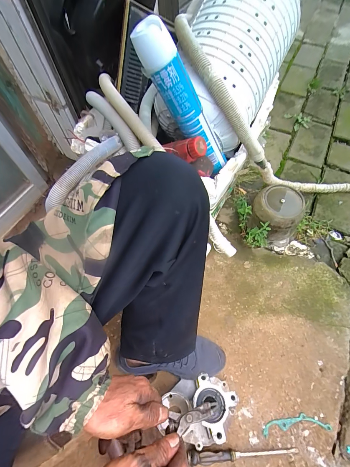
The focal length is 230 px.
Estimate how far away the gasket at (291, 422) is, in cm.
51.8
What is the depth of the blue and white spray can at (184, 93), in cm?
46.3
